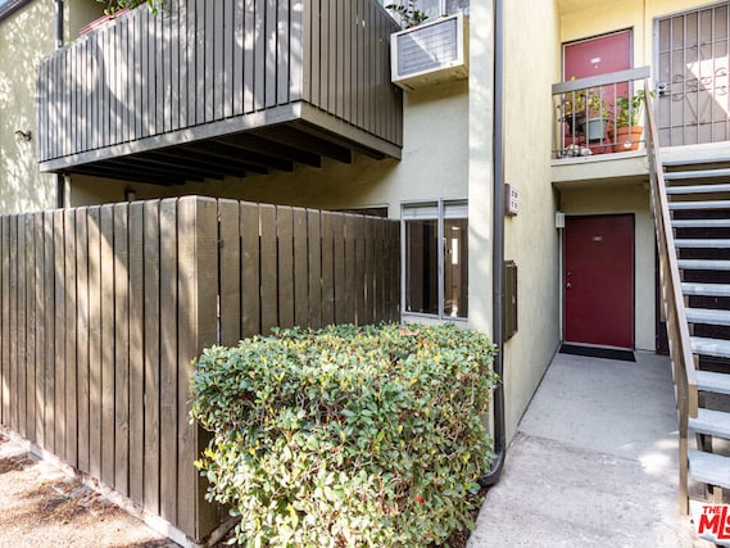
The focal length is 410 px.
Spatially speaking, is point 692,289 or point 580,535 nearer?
point 580,535

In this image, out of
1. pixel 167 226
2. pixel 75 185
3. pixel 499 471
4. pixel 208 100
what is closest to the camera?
pixel 167 226

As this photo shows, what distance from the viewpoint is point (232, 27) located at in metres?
3.86

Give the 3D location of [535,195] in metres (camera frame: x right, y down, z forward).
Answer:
(2.10, -0.97, 5.16)

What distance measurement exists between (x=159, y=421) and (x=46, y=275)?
1820mm

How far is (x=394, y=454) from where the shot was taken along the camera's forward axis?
1891 millimetres

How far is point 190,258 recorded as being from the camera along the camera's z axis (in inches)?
93.4

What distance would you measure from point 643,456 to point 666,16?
661 cm

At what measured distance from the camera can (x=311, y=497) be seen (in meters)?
1.94

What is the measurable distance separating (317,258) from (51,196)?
5.38m

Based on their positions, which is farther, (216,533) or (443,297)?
(443,297)

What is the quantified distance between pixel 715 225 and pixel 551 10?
3.97 metres

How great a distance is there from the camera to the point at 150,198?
719 cm

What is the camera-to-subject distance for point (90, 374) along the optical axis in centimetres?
300

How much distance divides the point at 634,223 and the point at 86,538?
7.96 metres

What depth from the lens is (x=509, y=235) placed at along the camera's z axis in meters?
3.89

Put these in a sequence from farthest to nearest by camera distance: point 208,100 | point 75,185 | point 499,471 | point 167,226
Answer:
point 75,185 > point 208,100 > point 499,471 > point 167,226

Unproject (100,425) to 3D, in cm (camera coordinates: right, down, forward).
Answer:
(-195, 112, 294)

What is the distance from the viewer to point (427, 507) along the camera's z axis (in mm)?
2125

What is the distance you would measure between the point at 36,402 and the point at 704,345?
577cm

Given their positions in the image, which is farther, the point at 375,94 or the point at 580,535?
the point at 375,94

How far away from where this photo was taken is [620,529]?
2.78 metres

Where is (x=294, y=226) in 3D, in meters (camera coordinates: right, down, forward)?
(-0.54, -0.36, 3.10)
